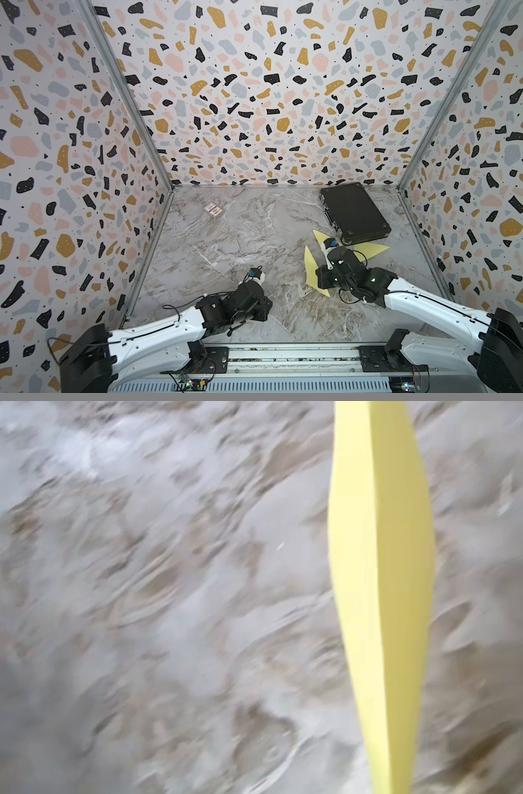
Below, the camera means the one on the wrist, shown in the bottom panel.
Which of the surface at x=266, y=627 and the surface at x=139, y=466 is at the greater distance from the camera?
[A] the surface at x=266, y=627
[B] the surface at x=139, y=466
[B]

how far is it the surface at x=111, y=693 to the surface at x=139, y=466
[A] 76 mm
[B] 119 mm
[B]

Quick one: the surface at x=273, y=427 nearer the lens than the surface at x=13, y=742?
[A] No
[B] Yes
[B]

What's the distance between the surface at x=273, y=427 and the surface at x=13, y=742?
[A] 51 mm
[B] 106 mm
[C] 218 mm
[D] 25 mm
[C]

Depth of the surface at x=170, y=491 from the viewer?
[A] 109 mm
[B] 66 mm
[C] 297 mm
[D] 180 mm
[C]

